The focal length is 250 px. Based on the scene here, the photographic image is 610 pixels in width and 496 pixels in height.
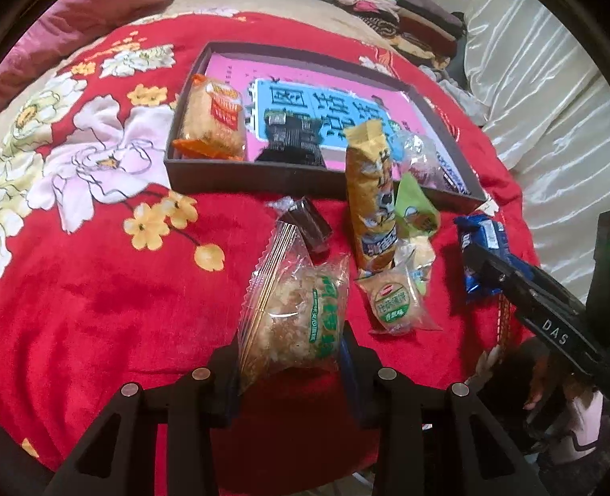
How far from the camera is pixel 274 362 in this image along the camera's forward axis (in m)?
0.084

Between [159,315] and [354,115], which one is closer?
[159,315]

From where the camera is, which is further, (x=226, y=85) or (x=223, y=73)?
(x=223, y=73)

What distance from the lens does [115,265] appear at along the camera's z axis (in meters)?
0.107

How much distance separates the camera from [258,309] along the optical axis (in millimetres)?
91

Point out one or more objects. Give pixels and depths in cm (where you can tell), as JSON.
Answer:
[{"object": "green packet", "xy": [416, 209], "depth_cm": 16.3}, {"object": "small round biscuit packet", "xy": [394, 301], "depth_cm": 14.2}, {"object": "yellow cartoon packet", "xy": [372, 205], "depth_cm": 13.6}, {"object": "orange cake packet", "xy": [214, 117], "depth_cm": 14.2}, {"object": "dark brown bar", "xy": [306, 225]}, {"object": "dark shallow box", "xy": [302, 177], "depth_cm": 15.2}]

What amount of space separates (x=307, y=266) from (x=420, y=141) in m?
0.184

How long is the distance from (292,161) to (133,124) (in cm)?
14.9

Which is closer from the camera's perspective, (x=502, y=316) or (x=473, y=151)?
(x=502, y=316)

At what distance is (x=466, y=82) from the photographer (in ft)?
3.885

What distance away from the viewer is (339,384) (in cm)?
12.9

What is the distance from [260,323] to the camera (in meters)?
0.088

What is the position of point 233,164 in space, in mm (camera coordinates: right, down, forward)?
(-40, -48, 132)

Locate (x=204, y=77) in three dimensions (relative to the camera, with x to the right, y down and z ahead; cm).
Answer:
(-8.3, -14.6, 16.0)

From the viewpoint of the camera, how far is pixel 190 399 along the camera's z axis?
57 mm

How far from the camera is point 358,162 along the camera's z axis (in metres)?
0.122

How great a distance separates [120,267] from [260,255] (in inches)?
3.29

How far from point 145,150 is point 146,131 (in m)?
0.022
